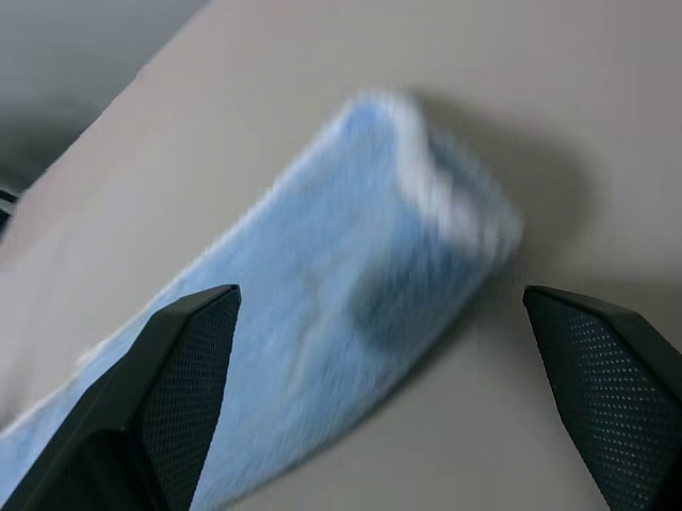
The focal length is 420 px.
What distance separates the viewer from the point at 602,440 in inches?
2.86

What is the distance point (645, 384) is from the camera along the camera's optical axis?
2.48 inches

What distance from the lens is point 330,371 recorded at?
5.32 inches

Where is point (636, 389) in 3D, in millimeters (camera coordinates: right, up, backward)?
(47, -21, -65)

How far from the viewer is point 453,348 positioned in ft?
0.376

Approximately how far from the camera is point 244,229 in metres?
0.204

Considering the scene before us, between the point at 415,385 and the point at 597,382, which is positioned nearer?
the point at 597,382

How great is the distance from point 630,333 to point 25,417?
36.7cm

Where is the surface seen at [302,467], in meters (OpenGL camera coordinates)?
(-0.011, -0.068, -0.135)

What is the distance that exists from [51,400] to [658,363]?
33.0 centimetres

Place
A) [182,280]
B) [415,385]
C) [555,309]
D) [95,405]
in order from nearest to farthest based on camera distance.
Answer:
[95,405]
[555,309]
[415,385]
[182,280]

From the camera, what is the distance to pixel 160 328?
0.072m

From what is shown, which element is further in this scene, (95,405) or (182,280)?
(182,280)

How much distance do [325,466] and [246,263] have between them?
9.7 cm

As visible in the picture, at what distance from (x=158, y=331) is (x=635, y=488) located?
0.081 metres

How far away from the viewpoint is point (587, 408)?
77 millimetres

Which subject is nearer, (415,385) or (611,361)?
(611,361)

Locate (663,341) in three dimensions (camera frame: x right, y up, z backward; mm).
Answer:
(54, -14, -68)

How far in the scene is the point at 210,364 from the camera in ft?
0.269

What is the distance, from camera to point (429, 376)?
0.384ft

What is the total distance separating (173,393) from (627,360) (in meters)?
0.072

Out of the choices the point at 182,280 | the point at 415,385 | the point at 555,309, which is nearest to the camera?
the point at 555,309

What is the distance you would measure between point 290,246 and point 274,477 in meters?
0.088
